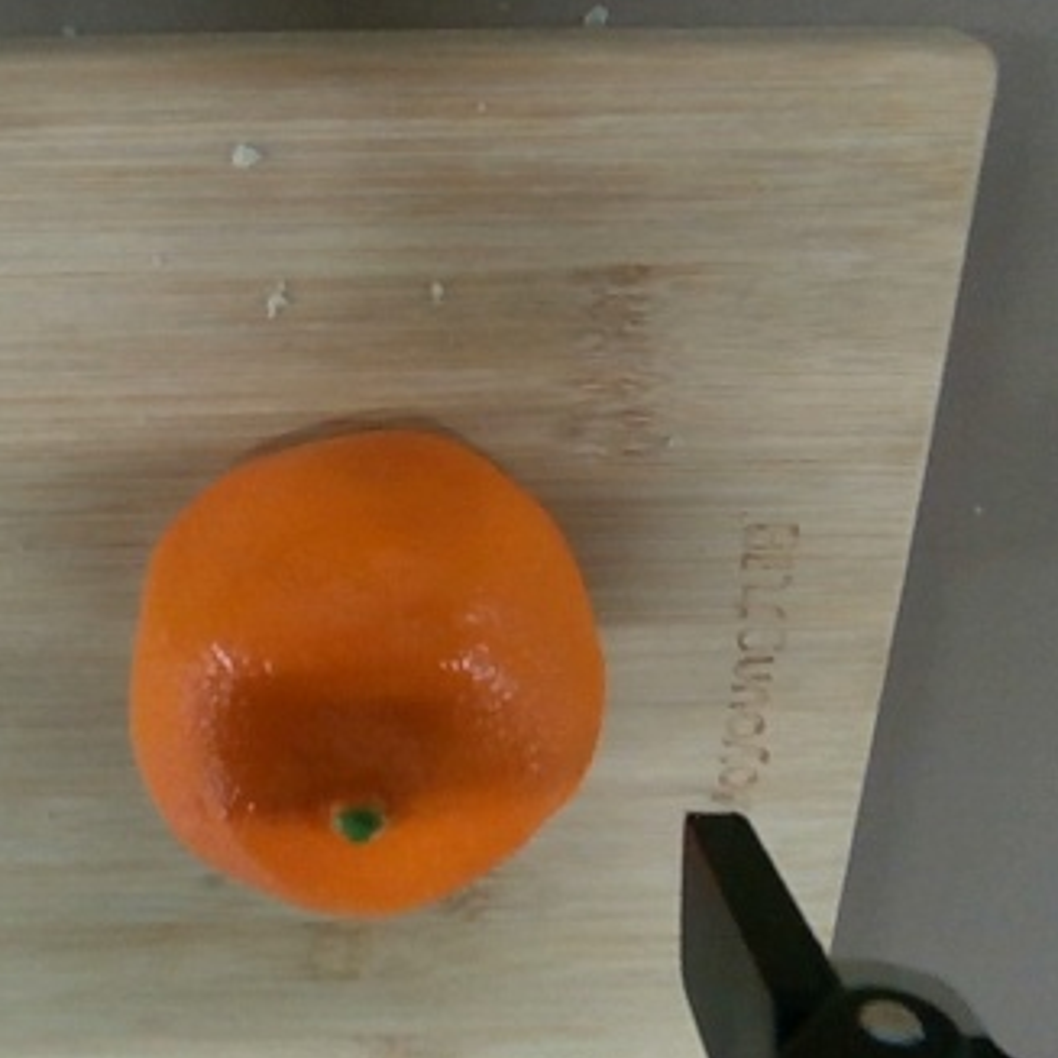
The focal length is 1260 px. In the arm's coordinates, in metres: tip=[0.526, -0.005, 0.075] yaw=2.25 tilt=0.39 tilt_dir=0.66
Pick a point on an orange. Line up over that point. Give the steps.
Orange: pixel (367, 651)
Going straight down, the gripper lands at: (320, 784)
Gap right in the image: about 0.007 m
Gap up in the image: about 0.018 m
Image right, in the arm's axes = (cos(yaw), sin(yaw)) = (cos(2.25), sin(2.25)) = (-0.628, 0.778)
Image up, in the arm's axes = (-sin(yaw), cos(yaw)) = (-0.778, -0.628)
Move = gap right * image right + gap up * image up = 0.007 * (-0.628, 0.778) + 0.018 * (-0.778, -0.628) = (-0.018, -0.006) m
New position = tip + move = (0.526, -0.005) + (-0.018, -0.006) = (0.508, -0.011) m
Distance to move = sqrt((-0.018)^2 + (-0.006)^2) = 0.019 m
Lined up before moving (within 0.02 m)? 0.019 < 0.02, so yes
